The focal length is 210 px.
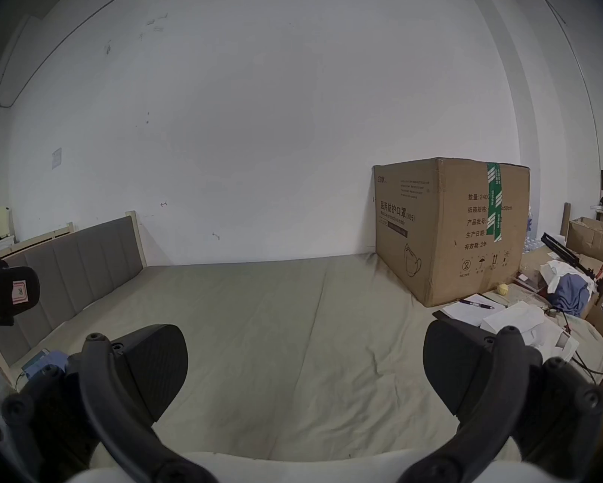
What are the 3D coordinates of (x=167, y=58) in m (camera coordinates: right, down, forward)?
(-0.877, -1.154, 0.832)

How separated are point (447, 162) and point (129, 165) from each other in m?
1.665

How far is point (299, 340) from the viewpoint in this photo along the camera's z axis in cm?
56.5

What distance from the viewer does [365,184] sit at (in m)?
1.097

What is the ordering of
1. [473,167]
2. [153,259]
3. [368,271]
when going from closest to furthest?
[473,167], [368,271], [153,259]

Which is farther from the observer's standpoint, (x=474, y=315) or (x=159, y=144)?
(x=159, y=144)

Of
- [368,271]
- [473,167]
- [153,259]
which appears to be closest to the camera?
[473,167]

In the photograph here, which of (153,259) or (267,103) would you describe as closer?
(267,103)

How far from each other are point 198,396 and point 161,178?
118.2 centimetres

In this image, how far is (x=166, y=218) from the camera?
113.6 cm

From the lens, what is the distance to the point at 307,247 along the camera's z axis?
119.4cm

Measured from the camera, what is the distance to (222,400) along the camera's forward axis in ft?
1.199

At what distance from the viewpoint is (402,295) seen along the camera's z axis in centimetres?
73.0

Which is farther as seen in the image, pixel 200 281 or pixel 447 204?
pixel 200 281

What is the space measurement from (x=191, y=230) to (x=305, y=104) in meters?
0.968

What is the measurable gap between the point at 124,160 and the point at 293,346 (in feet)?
4.871

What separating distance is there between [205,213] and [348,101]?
101.3cm

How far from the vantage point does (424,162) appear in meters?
0.573

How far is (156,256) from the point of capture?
3.943ft

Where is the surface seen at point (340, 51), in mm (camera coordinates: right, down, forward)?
(220, -1056, 860)

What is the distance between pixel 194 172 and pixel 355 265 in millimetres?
1015

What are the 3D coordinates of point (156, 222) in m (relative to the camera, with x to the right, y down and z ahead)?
(-0.915, -0.102, 1.142)

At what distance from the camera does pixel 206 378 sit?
0.424 metres
